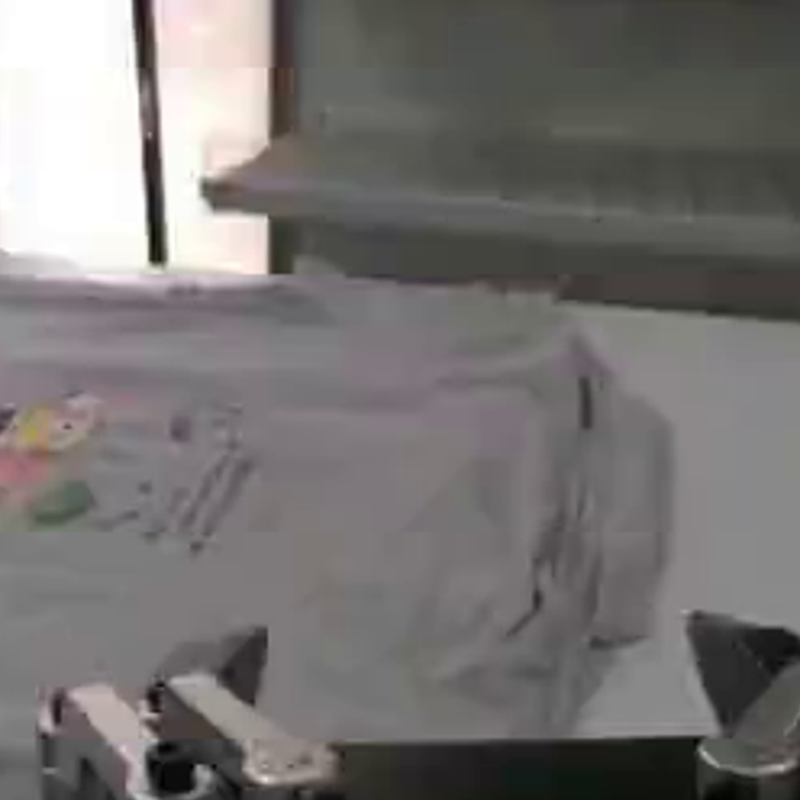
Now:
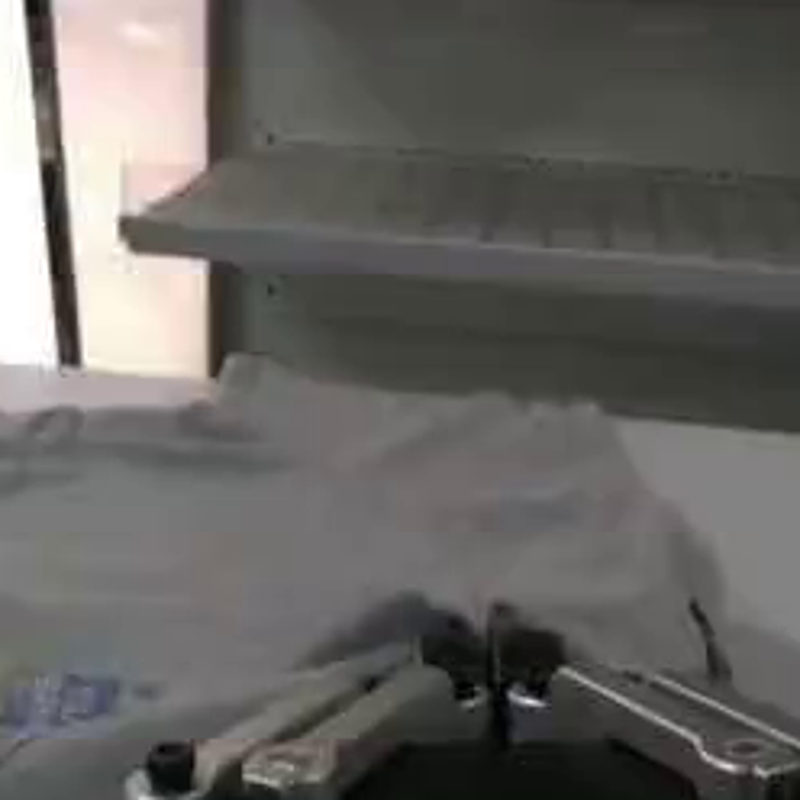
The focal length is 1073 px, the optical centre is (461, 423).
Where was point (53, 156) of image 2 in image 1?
[152, 137]
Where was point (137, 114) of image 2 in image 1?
[215, 104]
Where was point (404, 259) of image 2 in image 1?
[434, 217]
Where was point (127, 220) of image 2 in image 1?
[205, 183]
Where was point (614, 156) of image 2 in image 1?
[618, 136]
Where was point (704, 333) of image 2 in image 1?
[697, 291]
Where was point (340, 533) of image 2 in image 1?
[376, 353]
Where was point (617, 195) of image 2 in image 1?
[617, 168]
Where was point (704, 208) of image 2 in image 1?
[690, 178]
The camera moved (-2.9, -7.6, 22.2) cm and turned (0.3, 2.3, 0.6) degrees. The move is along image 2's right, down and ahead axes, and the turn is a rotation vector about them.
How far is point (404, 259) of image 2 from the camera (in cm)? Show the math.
Same point in image 1: (434, 217)
Lens distortion: small
With the camera's turn undone = (434, 217) rotated by (-0.3, -2.3, -0.6) degrees = (389, 223)
Disparity in y = 223 - 259 = -36 px
Pixels from centre = 223 - 423 = -200 px
Depth = (focal length * move down - pixels from centre * move ahead) / disparity = (1073 * (-7.6) - (-200) * 22.2) / (-36) = (-8154.8 - (-4440)) / (-36) = -3714.8 / (-36) = 103.2 cm
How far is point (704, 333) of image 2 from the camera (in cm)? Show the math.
Same point in image 1: (697, 291)
Lens distortion: small
With the camera's turn undone = (697, 291) rotated by (-0.3, -2.3, -0.6) degrees = (651, 296)
Disparity in x = 651 - 704 = -53 px
Pixels from centre = 651 - 461 = 190 px
Depth = (focal length * move right - pixels from centre * move ahead) / disparity = (1073 * (-2.9) - 190 * 22.2) / (-53) = (-3111.7 - 4218) / (-53) = -7329.7 / (-53) = 138.3 cm
